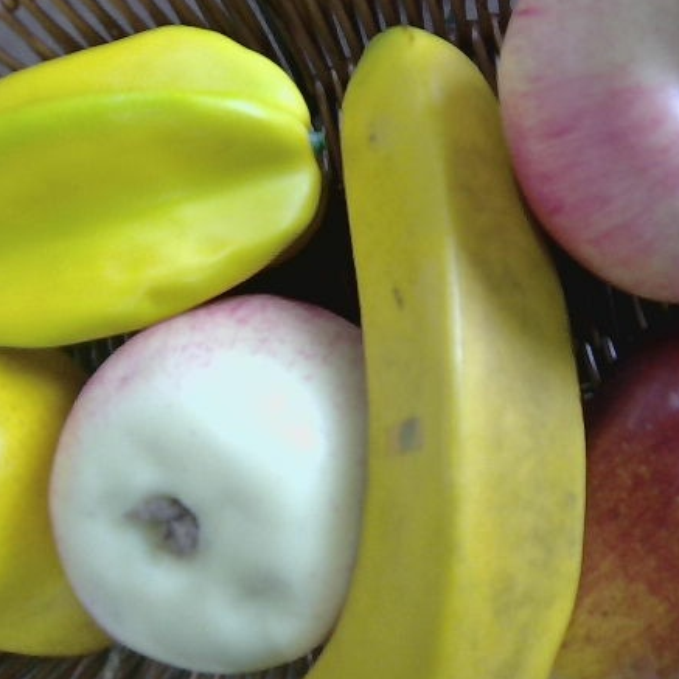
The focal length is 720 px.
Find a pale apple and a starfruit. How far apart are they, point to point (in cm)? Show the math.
Pale apple: at (207, 484), depth ≈ 13.3 cm
Starfruit: at (125, 179), depth ≈ 14.4 cm
Gap in the image plane ≈ 6.2 cm
Depth gap = 14.4 - 13.3 = 1.1 cm
Total distance = sqrt(gap in the image plane^2 + depth gap^2) = sqrt(6.2^2 + 1.1^2) = 6.3 cm
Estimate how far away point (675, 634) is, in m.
0.143
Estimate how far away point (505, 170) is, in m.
0.140
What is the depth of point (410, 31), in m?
0.156
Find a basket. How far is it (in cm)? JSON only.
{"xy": [303, 5], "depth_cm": 18.1}
